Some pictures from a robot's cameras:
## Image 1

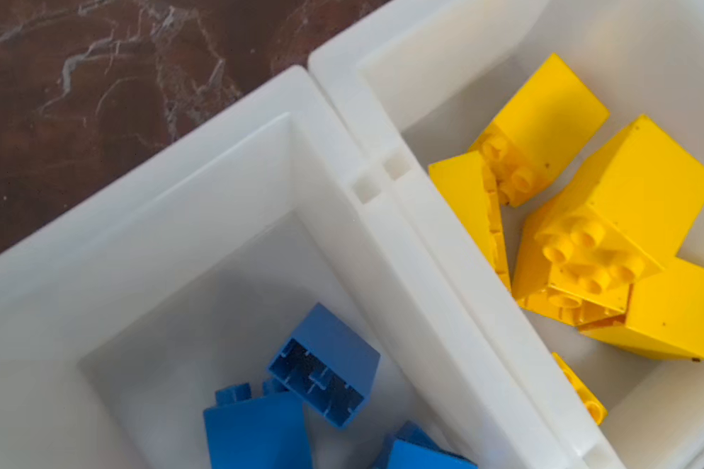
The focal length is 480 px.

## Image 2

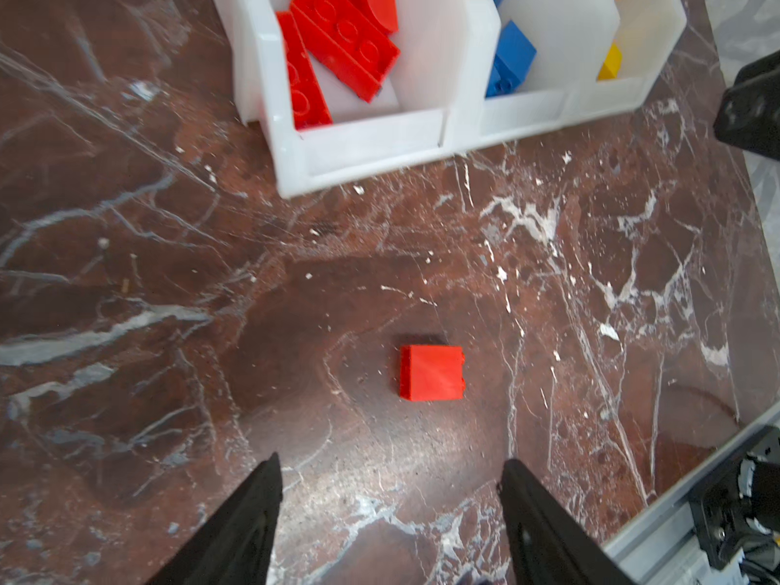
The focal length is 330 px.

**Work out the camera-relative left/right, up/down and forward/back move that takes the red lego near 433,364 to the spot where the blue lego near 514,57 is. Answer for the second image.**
0.07 m right, 0.21 m up, 0.04 m forward

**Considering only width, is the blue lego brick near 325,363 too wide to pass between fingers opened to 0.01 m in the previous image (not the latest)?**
Yes

